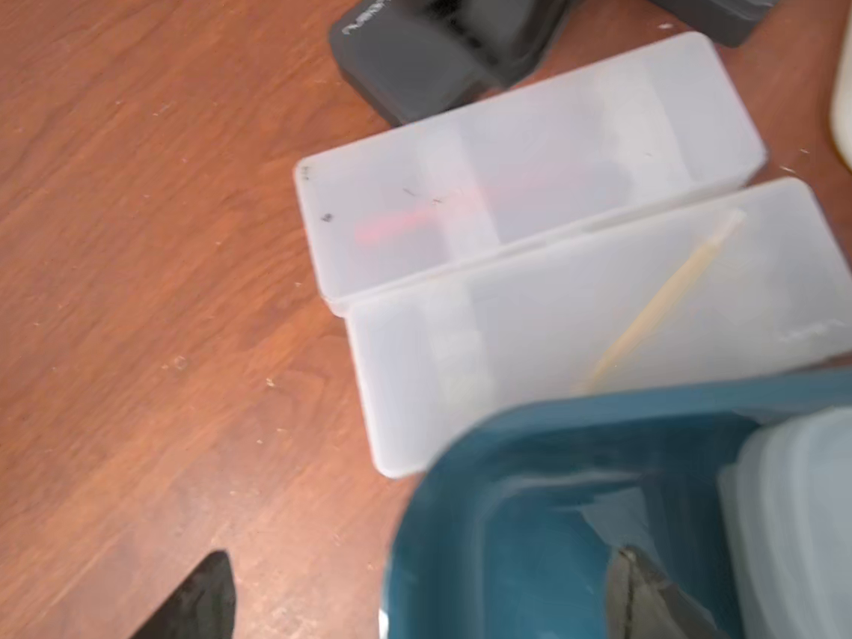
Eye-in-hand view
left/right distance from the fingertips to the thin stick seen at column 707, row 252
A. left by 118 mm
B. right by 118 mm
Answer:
B.
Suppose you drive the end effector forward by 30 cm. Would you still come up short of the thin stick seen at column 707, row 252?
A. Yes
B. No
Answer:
B.
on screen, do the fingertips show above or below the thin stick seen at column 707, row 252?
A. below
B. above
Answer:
A.
